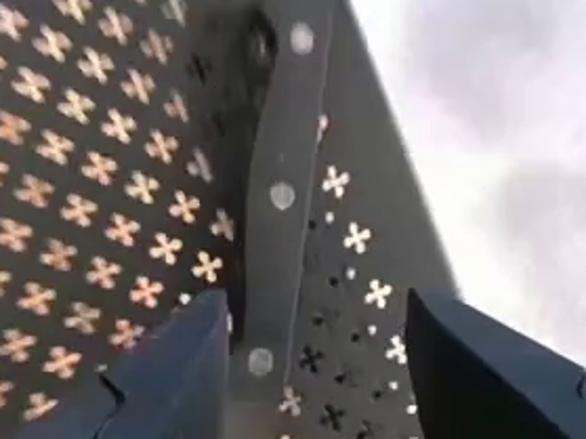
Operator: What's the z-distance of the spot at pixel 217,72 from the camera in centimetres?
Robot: 17.4
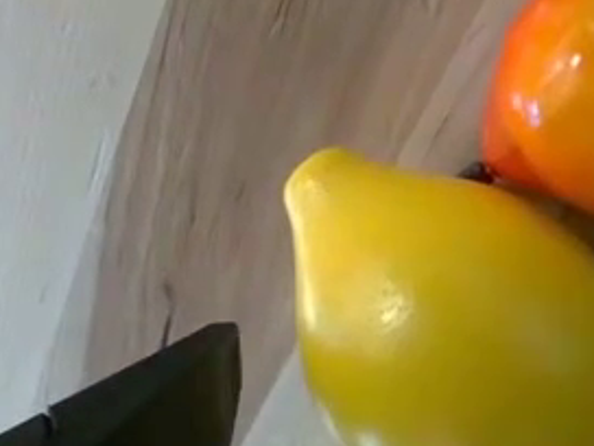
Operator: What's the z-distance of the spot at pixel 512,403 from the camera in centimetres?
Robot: 8.0
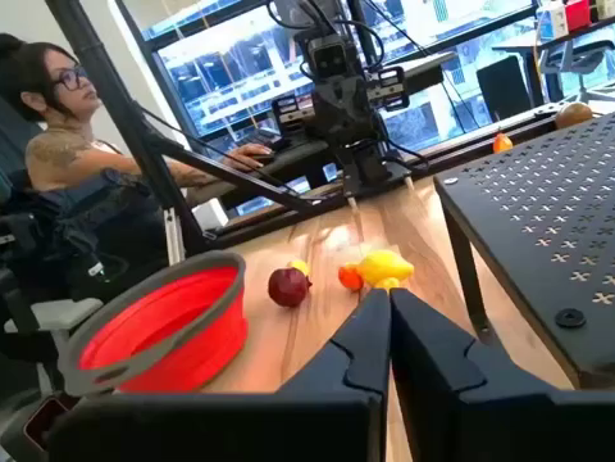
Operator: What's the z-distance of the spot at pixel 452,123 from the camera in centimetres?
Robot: 342.7
